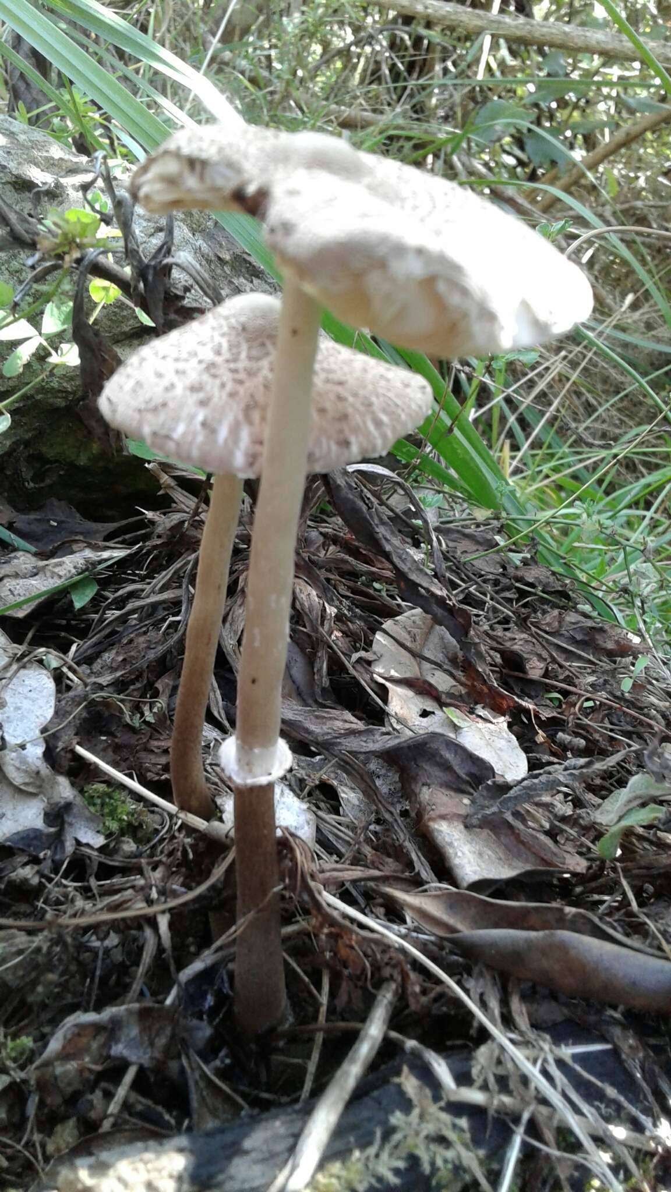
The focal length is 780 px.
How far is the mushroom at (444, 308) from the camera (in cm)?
13.5
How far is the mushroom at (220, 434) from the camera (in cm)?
16.4
